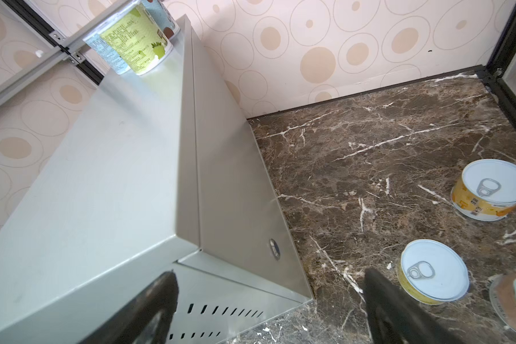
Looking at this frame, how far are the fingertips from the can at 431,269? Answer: 302 mm
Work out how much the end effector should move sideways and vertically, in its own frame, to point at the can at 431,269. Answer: 231 mm right / 152 mm down
